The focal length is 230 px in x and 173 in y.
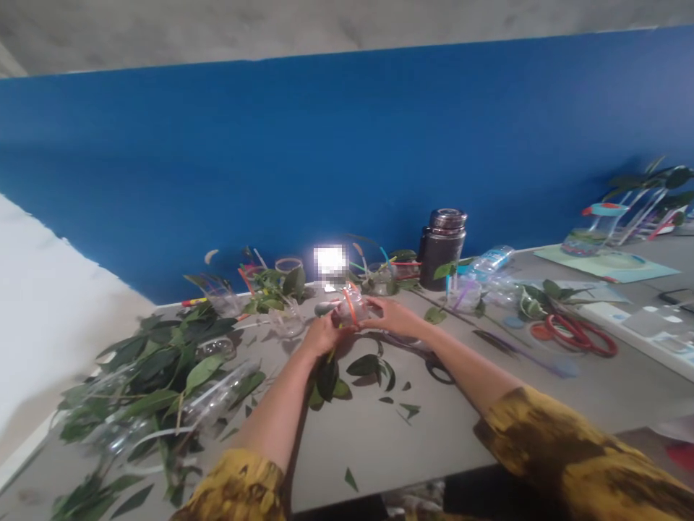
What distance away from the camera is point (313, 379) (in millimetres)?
392

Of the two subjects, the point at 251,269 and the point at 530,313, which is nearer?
the point at 530,313

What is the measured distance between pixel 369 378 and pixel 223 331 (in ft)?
1.023

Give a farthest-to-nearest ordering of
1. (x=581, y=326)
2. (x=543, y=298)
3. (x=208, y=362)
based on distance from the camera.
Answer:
(x=543, y=298) → (x=581, y=326) → (x=208, y=362)

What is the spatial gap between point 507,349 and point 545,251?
1.686ft

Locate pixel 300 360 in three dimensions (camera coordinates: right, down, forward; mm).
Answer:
(-74, 211, 362)

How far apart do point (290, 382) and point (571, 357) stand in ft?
1.556

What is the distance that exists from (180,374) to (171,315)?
284 millimetres

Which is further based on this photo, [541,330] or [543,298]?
[543,298]

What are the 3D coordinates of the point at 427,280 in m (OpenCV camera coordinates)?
(0.208, 0.068, 0.592)

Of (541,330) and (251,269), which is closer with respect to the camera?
(541,330)

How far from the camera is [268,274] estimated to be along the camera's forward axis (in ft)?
1.707

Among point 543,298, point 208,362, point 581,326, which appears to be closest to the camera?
point 208,362

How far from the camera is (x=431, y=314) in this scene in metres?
0.515

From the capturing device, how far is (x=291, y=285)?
1.467 feet

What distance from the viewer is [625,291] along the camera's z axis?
0.541 metres

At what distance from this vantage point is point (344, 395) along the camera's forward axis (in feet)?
1.212

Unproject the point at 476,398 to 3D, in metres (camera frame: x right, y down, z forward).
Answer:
(0.184, 0.261, 0.328)

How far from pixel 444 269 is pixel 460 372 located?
0.252m

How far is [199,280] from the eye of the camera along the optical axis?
1.725 feet

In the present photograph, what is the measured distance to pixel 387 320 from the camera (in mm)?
429

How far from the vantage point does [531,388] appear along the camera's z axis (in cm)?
29.5

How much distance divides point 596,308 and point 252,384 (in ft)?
2.282
